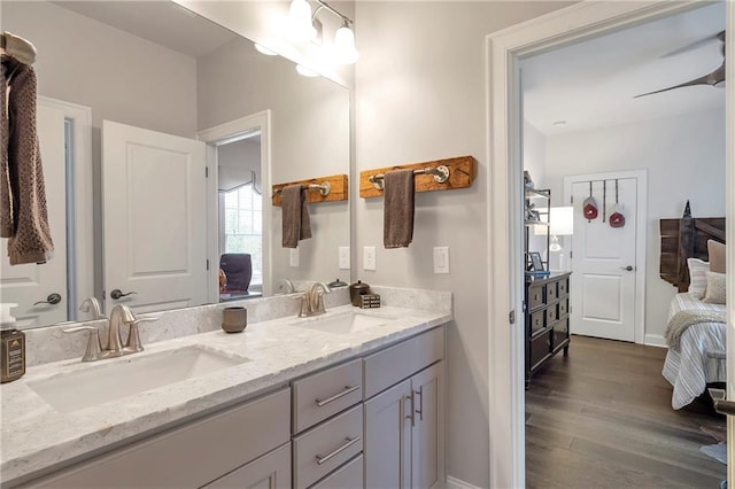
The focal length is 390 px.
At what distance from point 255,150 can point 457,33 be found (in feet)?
3.57

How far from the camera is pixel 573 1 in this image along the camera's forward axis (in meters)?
1.51

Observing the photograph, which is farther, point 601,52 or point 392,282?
point 601,52

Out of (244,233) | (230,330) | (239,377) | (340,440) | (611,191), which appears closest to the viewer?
(239,377)

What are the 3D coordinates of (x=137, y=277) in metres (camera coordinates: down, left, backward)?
(0.11, 0.79, -1.33)

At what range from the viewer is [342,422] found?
125cm

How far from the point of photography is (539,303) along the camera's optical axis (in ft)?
10.6

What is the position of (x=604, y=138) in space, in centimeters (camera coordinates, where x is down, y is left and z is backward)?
(-130, -291, -472)

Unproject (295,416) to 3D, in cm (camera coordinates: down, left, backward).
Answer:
(48, 20, -108)

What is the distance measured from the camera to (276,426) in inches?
40.6

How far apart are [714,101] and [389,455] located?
4739mm

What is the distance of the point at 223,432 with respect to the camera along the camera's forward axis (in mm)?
911

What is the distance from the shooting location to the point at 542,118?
4395 millimetres

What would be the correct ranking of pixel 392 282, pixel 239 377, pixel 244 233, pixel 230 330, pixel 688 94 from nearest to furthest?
pixel 239 377, pixel 230 330, pixel 244 233, pixel 392 282, pixel 688 94

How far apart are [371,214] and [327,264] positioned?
365 millimetres

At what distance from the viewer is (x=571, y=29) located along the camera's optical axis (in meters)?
1.51

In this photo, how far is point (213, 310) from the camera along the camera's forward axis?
59.4 inches

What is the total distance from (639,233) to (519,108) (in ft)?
12.5

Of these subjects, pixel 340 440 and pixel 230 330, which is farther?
pixel 230 330

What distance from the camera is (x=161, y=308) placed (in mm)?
1379

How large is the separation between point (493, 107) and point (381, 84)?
2.17 ft

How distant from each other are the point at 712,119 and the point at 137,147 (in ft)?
17.4

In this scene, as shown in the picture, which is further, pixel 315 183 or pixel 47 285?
pixel 315 183
